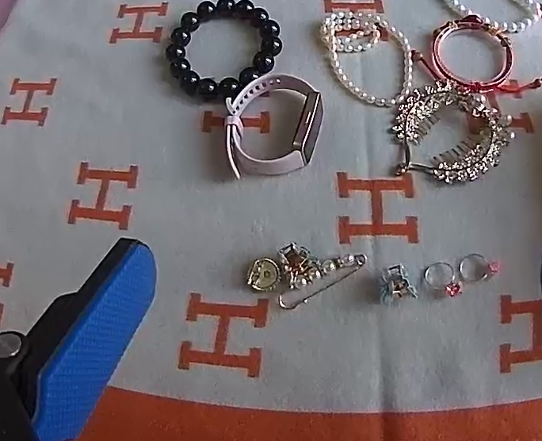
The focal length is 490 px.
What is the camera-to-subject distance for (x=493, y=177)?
27.6 centimetres

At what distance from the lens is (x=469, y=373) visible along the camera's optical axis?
0.789ft

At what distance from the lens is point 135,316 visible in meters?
0.114

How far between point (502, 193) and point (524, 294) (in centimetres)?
6.4

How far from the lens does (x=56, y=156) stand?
324mm

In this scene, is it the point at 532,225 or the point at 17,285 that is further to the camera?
the point at 17,285

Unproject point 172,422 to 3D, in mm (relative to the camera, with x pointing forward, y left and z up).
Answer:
(254, 57, -115)

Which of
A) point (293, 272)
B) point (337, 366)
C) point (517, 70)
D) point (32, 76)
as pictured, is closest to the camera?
point (337, 366)

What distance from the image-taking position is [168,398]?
0.848ft

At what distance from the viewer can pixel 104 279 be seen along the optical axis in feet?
0.342

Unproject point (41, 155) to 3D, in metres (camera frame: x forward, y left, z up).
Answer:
(0.327, 0.169, 0.038)

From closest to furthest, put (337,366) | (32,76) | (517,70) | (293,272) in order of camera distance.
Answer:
(337,366) < (293,272) < (517,70) < (32,76)

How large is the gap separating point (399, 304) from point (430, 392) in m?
0.052

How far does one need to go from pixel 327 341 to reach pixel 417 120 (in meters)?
0.149

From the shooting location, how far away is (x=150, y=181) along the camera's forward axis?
1.009 feet

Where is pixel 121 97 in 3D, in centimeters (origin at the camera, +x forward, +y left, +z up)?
(33.5, 11.0, 8.3)

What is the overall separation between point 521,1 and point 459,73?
0.319 feet

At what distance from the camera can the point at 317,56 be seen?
326 mm

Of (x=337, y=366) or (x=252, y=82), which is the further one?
(x=252, y=82)

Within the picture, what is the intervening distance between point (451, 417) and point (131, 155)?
25.1cm

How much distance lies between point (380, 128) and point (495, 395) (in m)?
0.178

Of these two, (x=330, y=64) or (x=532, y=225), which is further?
(x=330, y=64)

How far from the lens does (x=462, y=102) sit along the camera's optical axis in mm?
296
